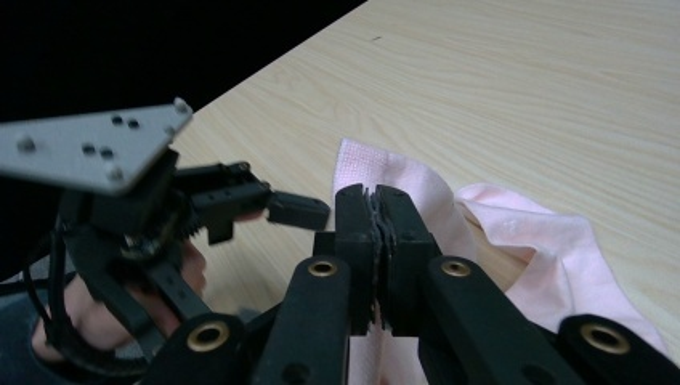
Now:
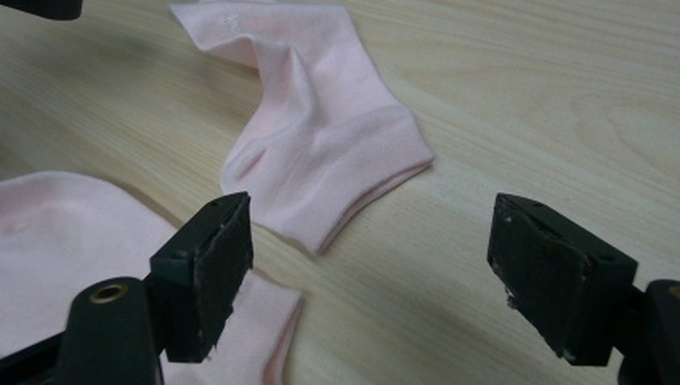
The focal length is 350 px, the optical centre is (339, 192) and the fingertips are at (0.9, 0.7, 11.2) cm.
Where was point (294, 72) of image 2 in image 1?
[556, 273]
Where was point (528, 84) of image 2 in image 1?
out of view
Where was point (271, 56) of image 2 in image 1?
[544, 261]
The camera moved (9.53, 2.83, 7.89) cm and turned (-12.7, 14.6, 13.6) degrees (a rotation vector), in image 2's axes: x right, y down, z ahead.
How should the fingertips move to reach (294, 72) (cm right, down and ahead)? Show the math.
In image 1: (556, 273)
Lens distortion: small
Without the rotation = (556, 273) rotated by (12.7, -14.6, -13.6) degrees = (449, 153)
Shift in x = 449 − 294 = 155 px
Pixels from centre = 449 − 339 = 110 px
Depth = (focal length × move right − pixels from centre × move ahead) ÷ shift = (350 × 9.53 − 110 × 7.89) ÷ 155 = (3335.5 − 867.9) ÷ 155 = 2467.6 ÷ 155 = 15.9 cm
Right of the camera = (x − centre x) × depth ÷ focal length = (294 − 339) × 15.9 ÷ 350 = -2.0 cm
Down from the camera = (y − centre y) × depth ÷ focal length = (72 − 192) × 15.9 ÷ 350 = -5.5 cm
Offset = (right, down, depth) − fingertips = (-2.0, -5.5, 15.9) − (0.9, 0.7, 11.2) = (-2.9, -6.2, 4.7) cm
Would the fingertips close on that exact spot? no
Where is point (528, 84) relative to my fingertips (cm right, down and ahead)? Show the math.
In image 1: out of view, so can't triangulate
Estimated depth ≈ 15.9 cm
Right of the camera = (x − centre x) × depth ÷ focal length = (528 − 339) × 15.9 ÷ 350 = 8.6 cm
Down from the camera = (y − centre y) × depth ÷ focal length = (84 − 192) × 15.9 ÷ 350 = -4.9 cm
Offset = (right, down, depth) − fingertips = (8.6, -4.9, 15.9) − (0.9, 0.7, 11.2) = (7.7, -5.6, 4.7) cm
Would the fingertips close on that exact spot? no
